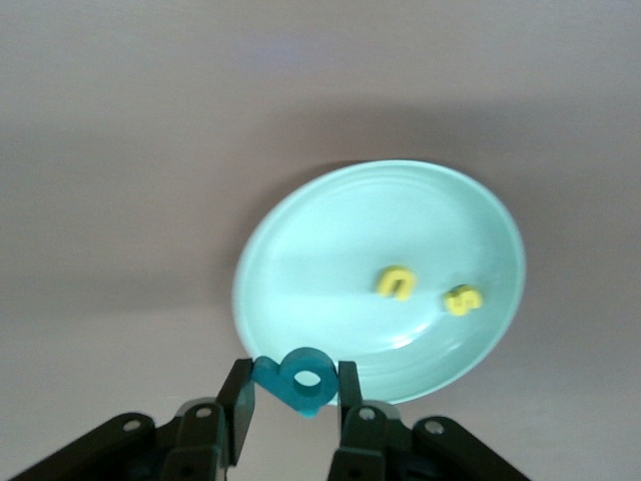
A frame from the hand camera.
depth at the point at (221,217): 10.1 in
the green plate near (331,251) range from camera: 10.7 in
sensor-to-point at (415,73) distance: 9.0 in
